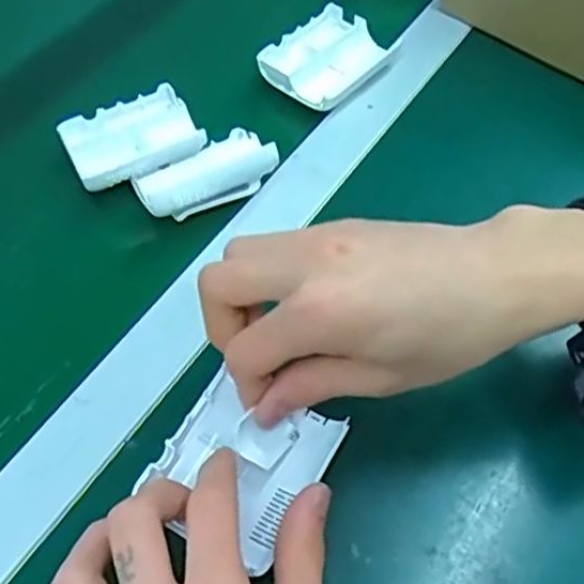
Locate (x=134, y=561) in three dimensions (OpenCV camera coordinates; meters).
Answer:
(-0.057, 0.097, 0.250)

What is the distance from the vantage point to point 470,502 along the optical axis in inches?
12.52

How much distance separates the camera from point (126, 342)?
37.0cm

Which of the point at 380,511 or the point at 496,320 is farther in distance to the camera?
the point at 380,511

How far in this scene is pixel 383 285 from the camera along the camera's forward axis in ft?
0.871

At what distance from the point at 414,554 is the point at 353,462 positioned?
0.164 ft

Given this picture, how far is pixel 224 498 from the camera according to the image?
27.0 cm

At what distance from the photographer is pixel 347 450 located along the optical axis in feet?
1.100

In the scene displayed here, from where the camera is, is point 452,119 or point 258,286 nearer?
point 258,286

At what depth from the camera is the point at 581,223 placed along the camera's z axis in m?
0.290

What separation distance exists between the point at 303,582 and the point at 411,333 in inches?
4.10

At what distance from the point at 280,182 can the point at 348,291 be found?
0.194 m

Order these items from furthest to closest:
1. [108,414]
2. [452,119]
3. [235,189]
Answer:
[452,119] → [235,189] → [108,414]

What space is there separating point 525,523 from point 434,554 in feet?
0.152

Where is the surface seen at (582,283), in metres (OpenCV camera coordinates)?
(0.113, -0.003, 0.270)

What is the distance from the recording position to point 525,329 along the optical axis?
0.272 metres

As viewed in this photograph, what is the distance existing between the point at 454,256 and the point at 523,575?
14.7cm

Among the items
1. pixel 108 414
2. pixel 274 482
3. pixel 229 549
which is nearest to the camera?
pixel 229 549

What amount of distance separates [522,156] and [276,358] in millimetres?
333

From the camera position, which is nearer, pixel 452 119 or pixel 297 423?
pixel 297 423

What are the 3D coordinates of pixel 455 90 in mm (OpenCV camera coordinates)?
(128, -158, 544)

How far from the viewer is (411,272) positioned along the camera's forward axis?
0.883 feet

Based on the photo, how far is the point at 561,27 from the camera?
456 mm
